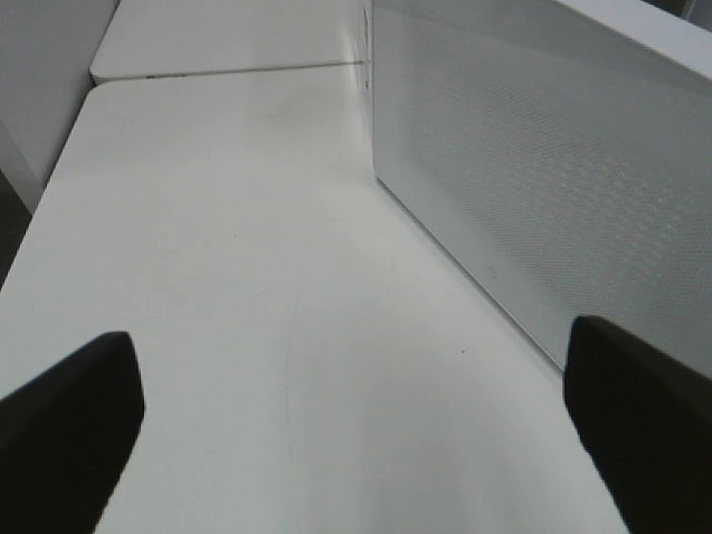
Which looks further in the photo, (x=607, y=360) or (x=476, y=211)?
(x=476, y=211)

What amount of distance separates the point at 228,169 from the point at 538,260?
34.0 cm

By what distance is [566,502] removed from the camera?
351 millimetres

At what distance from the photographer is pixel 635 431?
99 millimetres

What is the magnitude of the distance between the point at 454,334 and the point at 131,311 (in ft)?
0.863

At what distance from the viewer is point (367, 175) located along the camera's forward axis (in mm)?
556

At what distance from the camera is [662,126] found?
245mm

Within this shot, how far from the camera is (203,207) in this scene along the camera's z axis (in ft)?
1.757

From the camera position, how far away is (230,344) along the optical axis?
1.422 ft

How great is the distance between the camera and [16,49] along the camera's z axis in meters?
0.542

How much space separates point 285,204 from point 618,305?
318 mm

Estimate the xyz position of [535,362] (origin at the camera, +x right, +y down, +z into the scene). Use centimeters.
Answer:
(13.3, 7.0, 41.3)

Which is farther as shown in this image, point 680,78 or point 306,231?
point 306,231

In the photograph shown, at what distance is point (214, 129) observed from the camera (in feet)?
2.030

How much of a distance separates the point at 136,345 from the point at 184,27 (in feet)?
1.743

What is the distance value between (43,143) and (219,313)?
306 mm

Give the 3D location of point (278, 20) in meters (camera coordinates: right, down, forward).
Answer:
(-0.110, -0.353, 0.779)

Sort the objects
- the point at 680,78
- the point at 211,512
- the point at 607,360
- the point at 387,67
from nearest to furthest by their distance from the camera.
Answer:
the point at 607,360
the point at 680,78
the point at 211,512
the point at 387,67

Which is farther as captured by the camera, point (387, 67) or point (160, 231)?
point (160, 231)

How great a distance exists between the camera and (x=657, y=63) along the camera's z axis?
0.766 ft

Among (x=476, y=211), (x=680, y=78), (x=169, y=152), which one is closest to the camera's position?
(x=680, y=78)

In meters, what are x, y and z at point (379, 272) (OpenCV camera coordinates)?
(0.020, 0.004, 0.474)
